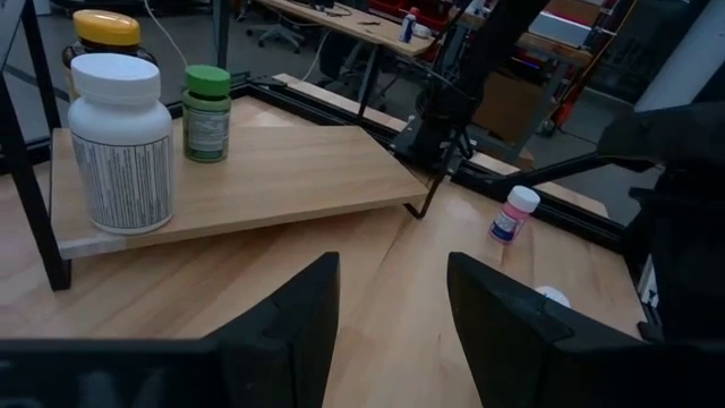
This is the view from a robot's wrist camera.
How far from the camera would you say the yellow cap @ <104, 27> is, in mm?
297 mm
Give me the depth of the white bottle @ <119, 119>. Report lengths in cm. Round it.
25 cm
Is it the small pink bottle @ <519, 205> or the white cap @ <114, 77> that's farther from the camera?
the small pink bottle
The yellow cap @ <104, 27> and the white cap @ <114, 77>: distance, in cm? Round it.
10 cm
